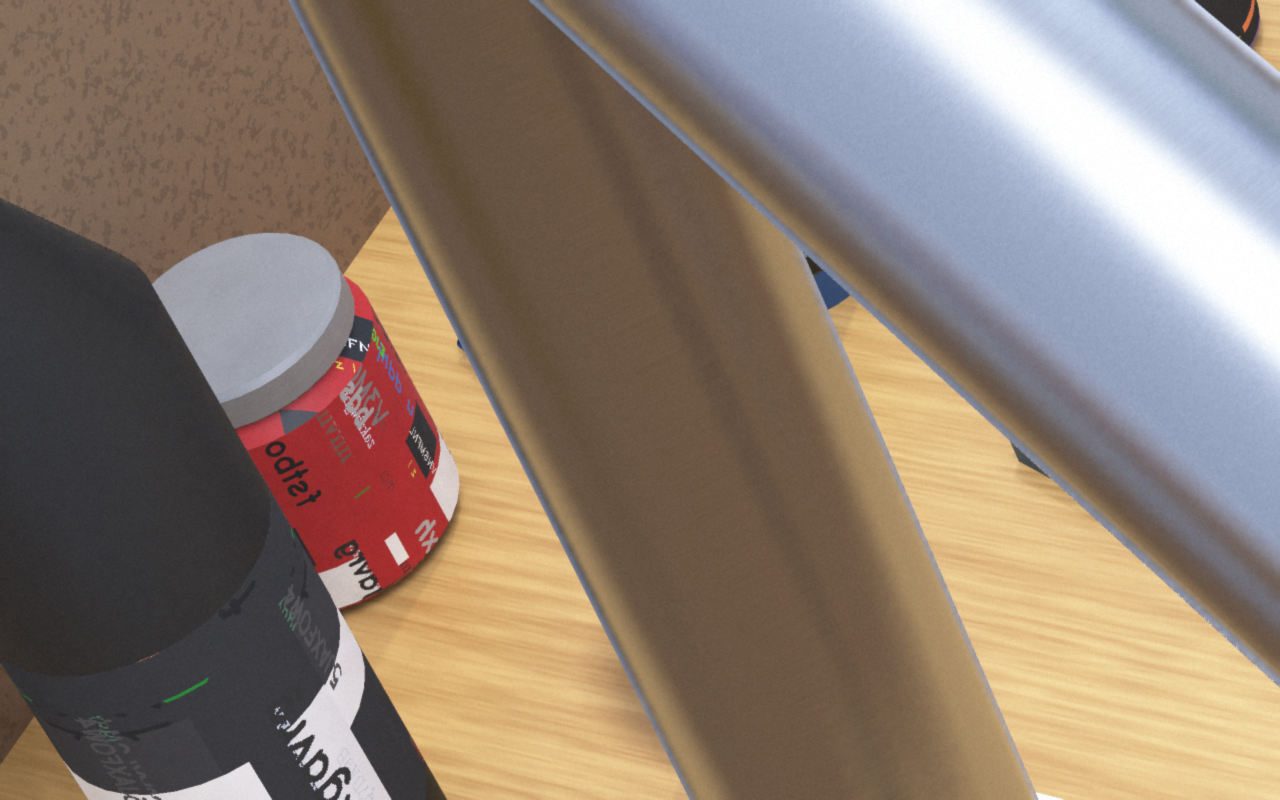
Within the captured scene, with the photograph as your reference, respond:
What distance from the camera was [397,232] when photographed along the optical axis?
177.8 centimetres

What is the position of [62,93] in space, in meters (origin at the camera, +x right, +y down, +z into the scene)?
(-0.180, -0.095, 1.645)

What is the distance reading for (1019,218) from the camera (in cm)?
75.4

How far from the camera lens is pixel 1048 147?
2.475 ft

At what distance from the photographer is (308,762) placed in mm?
1468

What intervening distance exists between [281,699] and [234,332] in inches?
7.35

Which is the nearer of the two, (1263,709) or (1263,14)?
(1263,709)

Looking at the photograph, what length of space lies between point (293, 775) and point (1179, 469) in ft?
2.465

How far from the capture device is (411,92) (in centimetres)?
93.6

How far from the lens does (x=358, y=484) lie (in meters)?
1.618

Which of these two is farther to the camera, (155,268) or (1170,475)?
(155,268)

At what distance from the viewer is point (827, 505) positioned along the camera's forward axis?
1024mm

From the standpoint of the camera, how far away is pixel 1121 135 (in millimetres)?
753

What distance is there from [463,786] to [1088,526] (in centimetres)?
20.1

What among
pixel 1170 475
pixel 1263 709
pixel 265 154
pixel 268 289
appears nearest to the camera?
pixel 1170 475

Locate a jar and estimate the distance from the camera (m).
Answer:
(318, 405), 1.599 m

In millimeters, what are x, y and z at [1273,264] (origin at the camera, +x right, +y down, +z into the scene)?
(88, -19, 738)

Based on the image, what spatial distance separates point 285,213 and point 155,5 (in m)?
0.099
